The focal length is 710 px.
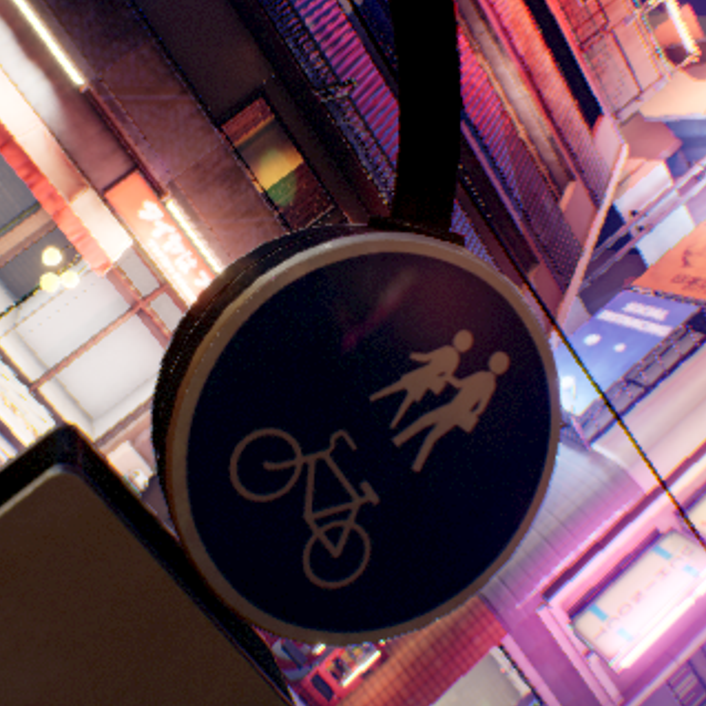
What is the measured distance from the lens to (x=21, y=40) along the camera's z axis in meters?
10.7

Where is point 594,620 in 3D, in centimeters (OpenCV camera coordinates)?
(520, 580, 1740)

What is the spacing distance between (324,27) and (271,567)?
42.2ft

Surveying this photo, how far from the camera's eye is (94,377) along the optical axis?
15.8m

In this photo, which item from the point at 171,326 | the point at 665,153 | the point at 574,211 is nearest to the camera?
the point at 171,326

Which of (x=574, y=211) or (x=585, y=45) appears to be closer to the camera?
(x=574, y=211)

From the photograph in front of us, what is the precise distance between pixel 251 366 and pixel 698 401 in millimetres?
19561

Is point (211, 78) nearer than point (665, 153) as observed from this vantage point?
Yes

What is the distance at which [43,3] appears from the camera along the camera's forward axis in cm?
980

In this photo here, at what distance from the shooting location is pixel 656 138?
26.8m

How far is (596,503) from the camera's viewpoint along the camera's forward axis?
1792cm

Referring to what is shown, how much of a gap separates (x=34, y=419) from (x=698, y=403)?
50.0 feet

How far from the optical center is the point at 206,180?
11.5m

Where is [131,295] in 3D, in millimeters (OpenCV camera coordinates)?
(-4254, -1125, 13034)

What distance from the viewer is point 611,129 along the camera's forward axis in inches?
860

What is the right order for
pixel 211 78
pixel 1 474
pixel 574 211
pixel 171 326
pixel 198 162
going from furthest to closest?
pixel 574 211 > pixel 171 326 > pixel 211 78 > pixel 198 162 > pixel 1 474

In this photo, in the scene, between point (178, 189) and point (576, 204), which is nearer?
point (178, 189)

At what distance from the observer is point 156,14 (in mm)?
11632

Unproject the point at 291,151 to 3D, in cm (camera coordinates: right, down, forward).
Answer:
(-129, -411, 1387)

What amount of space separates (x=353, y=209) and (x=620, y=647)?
10.9 meters

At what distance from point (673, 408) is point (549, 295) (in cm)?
440

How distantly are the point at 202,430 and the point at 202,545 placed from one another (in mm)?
146

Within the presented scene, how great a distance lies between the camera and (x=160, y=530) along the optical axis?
0.97 meters
